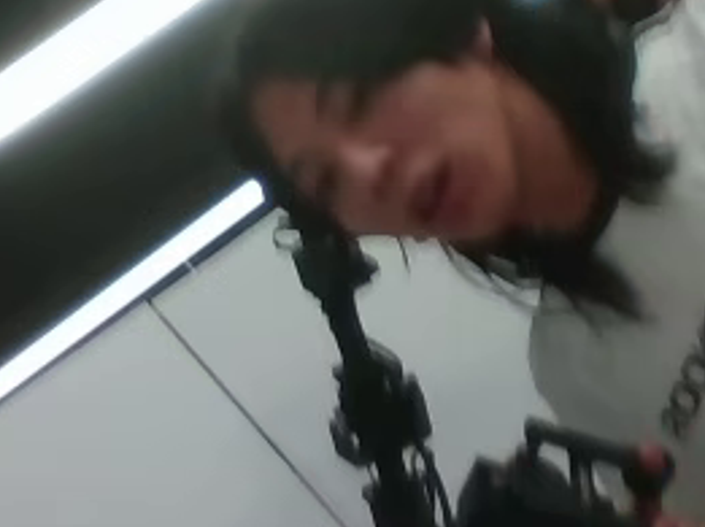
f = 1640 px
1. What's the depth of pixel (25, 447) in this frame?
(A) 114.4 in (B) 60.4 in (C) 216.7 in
B
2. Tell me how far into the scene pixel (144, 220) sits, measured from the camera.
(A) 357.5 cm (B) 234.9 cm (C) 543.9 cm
C
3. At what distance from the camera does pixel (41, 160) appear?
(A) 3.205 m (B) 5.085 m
B
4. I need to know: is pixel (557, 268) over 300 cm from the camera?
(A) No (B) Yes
A
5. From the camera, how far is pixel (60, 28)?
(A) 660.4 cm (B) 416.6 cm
B
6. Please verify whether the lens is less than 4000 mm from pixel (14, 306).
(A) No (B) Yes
A
